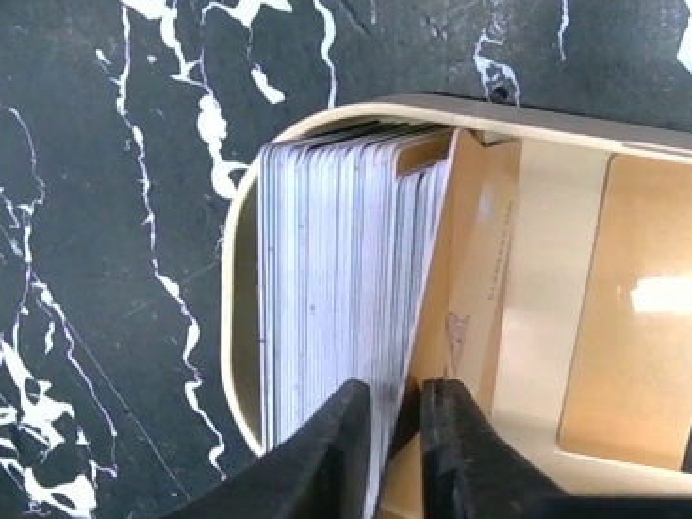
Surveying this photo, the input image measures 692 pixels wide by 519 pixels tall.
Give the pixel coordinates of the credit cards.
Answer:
(330, 282)

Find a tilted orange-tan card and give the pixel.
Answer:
(477, 272)

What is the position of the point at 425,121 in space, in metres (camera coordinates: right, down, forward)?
(0.017, -0.028, 0.154)

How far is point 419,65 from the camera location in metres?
0.191

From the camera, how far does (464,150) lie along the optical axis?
0.455 feet

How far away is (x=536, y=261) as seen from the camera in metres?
0.189

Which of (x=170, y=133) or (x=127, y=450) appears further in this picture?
(x=127, y=450)

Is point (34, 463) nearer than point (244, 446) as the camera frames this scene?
No

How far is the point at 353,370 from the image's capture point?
0.148m

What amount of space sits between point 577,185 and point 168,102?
11.3 cm

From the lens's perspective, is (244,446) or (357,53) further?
(244,446)

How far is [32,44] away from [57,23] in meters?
0.010

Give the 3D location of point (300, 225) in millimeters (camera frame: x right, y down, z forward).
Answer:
(-8, -6, 145)

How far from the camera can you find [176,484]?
253 millimetres

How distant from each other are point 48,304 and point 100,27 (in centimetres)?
8.8

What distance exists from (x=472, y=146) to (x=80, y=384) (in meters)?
0.168

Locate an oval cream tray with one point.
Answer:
(553, 282)

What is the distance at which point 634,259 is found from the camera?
0.592ft

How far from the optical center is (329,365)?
5.88 inches

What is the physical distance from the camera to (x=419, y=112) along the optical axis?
153mm
